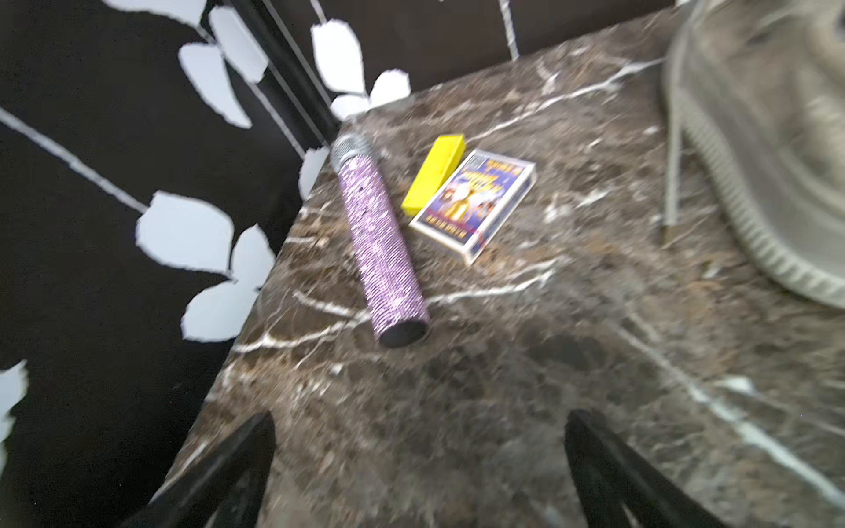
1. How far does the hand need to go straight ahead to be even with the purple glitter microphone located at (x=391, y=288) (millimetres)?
103 mm
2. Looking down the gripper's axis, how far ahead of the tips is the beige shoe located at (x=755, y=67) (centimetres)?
11.2 cm
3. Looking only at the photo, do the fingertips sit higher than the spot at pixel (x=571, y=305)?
no
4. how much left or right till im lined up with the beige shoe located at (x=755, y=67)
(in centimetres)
17.3 cm to the right
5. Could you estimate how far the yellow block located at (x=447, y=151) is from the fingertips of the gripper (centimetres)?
24.5 cm
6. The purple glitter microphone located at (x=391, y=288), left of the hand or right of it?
left
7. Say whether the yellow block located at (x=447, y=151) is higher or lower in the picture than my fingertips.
higher
